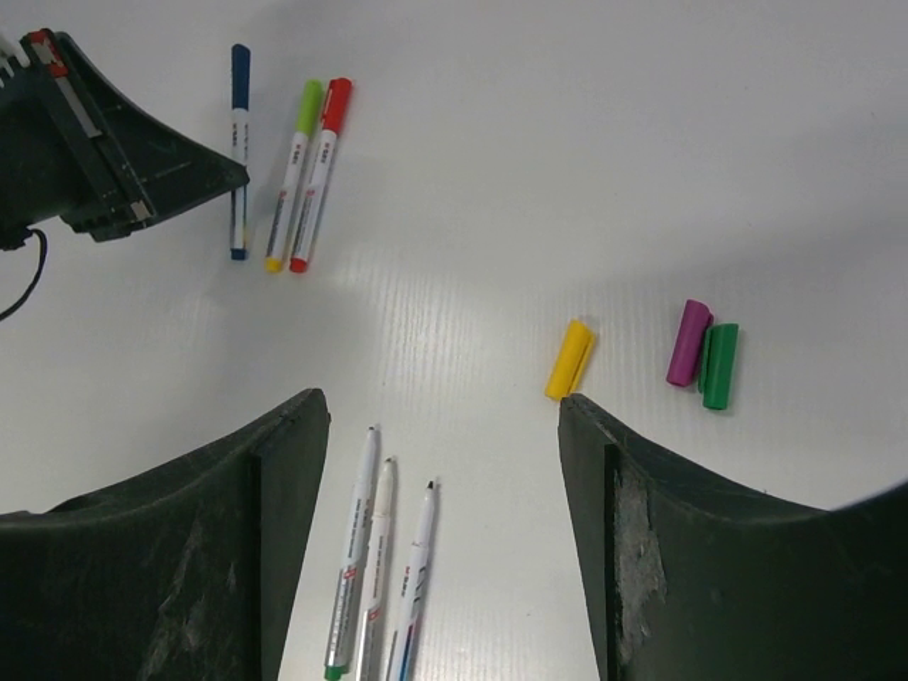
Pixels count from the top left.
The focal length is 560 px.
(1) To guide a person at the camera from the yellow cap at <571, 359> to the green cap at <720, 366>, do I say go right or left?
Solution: right
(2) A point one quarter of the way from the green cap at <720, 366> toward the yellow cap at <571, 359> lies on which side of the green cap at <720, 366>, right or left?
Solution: left
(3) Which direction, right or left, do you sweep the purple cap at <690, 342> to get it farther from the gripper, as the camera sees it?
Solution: right
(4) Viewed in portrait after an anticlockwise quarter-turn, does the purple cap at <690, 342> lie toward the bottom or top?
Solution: top
